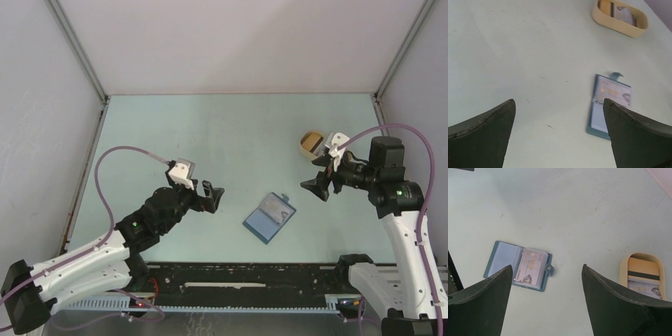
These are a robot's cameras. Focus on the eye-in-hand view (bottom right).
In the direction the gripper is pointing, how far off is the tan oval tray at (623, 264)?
14.2 centimeters

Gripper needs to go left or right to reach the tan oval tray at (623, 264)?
Right

